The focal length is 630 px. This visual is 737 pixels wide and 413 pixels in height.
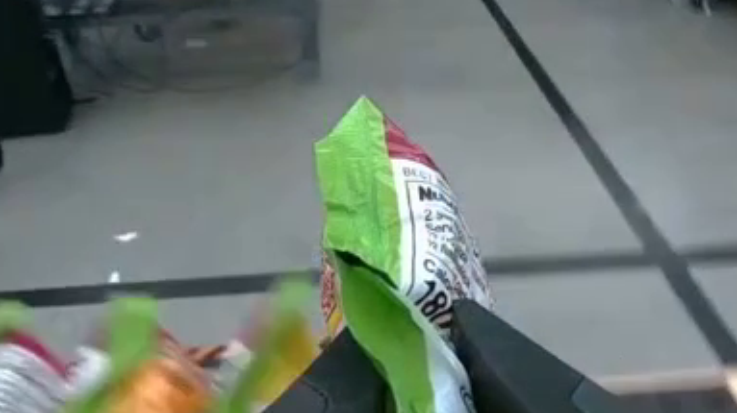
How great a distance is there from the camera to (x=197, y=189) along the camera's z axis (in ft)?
6.411

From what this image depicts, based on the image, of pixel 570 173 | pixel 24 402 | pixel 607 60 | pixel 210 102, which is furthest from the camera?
pixel 607 60

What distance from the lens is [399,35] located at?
3043mm

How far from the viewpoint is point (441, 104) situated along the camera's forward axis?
2.480 metres

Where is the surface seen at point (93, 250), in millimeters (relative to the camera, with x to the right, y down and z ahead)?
(-758, 122, 1715)

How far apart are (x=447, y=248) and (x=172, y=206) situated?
187.7 cm

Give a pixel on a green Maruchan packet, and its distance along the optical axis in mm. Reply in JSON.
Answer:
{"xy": [403, 300], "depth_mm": 86}

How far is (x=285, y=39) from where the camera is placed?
297.4cm

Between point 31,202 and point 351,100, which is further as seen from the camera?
point 351,100

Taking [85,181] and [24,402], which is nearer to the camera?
[24,402]

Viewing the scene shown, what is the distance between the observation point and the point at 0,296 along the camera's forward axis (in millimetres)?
1570

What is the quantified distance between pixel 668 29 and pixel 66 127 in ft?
9.256

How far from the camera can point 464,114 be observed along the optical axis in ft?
7.948

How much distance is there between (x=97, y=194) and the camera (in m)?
1.941

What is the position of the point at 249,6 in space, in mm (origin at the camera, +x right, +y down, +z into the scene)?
(-553, -926, 2901)

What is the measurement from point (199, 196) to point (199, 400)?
1.819 metres

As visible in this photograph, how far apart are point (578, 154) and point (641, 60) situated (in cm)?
97.5

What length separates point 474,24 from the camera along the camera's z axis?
10.495ft
